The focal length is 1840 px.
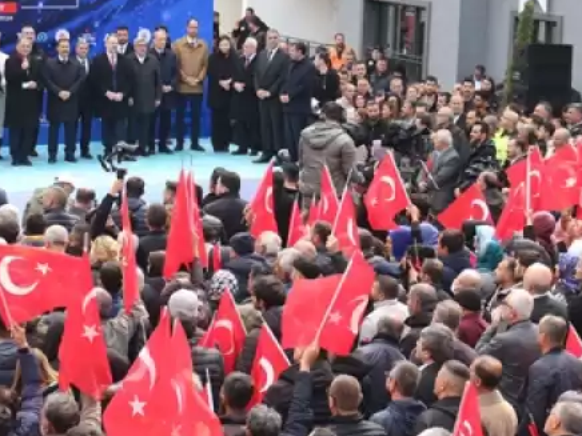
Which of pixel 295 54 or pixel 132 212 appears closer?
pixel 132 212

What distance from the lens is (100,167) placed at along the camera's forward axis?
978 inches

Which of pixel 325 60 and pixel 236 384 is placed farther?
pixel 325 60

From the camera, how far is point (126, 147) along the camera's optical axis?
21.1 m

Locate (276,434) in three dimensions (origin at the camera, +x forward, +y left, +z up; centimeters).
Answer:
(894, 7, -105)

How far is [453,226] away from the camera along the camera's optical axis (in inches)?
633

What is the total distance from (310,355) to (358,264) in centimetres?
90

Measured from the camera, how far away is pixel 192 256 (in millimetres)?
13263

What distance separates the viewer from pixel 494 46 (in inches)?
1263

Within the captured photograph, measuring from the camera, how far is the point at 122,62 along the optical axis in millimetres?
24483

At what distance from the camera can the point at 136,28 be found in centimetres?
2655

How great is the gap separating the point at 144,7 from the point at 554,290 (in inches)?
592

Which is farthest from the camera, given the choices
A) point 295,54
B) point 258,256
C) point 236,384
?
point 295,54

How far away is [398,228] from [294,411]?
22.6 feet

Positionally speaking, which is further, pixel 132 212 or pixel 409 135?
pixel 409 135

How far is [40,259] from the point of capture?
36.2 feet

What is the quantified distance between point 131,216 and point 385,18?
65.8 ft

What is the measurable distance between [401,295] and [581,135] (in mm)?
7804

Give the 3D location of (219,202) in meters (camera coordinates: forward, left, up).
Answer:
(16.37, 0.63, 0.14)

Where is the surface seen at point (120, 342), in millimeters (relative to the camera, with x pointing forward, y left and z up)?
(11155, 1029, -750)

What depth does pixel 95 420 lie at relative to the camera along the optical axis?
9.89 metres

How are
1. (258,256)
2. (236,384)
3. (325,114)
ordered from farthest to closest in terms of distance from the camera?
(325,114), (258,256), (236,384)

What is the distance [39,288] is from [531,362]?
9.63ft
